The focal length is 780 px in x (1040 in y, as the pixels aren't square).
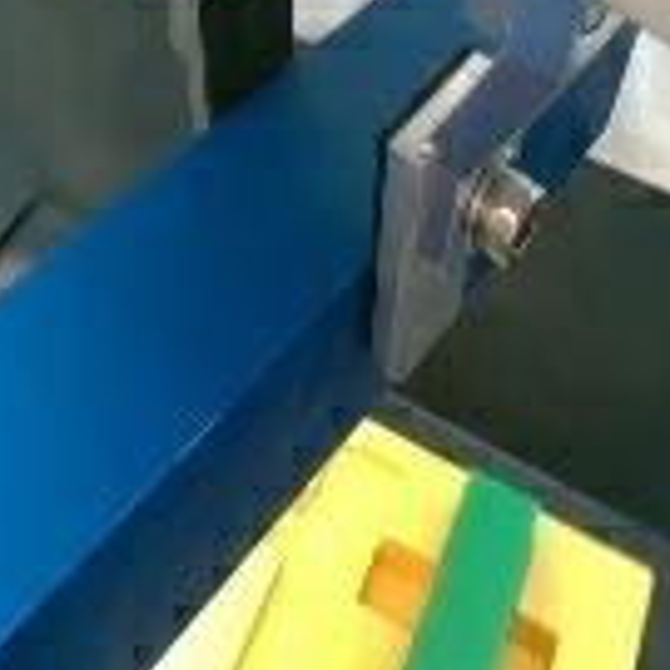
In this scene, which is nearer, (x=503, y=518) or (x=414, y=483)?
(x=503, y=518)

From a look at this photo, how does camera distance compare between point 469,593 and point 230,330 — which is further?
point 469,593

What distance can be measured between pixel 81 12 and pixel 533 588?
37.2 centimetres

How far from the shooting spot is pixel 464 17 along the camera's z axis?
18.6 cm

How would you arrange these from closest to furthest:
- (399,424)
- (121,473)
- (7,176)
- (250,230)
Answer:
(121,473), (250,230), (399,424), (7,176)

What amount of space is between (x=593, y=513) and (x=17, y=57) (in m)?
0.441

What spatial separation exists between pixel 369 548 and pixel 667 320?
176 millimetres

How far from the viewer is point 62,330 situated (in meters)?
0.127

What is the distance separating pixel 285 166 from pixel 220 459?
0.049 m

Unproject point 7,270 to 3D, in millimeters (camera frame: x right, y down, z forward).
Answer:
(-239, -35, 551)

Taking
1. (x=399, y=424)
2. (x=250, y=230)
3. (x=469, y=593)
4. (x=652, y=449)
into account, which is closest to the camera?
(x=250, y=230)

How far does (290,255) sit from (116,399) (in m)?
0.038

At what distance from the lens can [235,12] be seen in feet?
0.500

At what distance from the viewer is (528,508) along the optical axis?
0.381 meters

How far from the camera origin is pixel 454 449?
19.45 inches

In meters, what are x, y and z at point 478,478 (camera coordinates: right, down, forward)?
(0.071, 0.054, 0.389)

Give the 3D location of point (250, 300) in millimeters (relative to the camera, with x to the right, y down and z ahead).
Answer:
(-15, -4, 134)

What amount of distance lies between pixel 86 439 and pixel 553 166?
0.131 metres

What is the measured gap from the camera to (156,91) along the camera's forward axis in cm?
49.6

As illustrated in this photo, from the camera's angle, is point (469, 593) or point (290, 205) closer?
point (290, 205)

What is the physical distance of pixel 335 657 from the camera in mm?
369

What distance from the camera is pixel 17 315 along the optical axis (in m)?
0.127

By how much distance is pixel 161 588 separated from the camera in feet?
0.411
